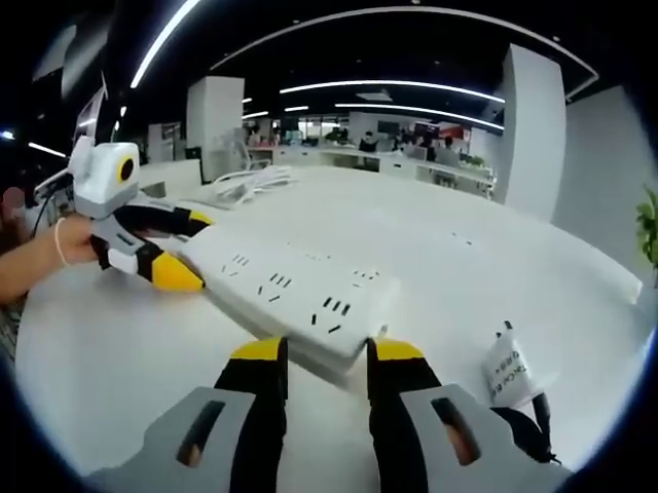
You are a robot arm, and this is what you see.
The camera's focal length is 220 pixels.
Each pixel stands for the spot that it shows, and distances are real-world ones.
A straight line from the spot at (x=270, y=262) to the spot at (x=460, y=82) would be 4.570 metres long.
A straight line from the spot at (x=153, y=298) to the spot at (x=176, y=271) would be 0.054 metres long.
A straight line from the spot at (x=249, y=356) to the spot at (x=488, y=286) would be 0.237 metres long.
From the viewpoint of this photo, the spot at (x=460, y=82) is 2.562 metres away.
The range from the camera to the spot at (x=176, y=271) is 0.140 metres.
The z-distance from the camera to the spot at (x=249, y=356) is 0.083 metres.
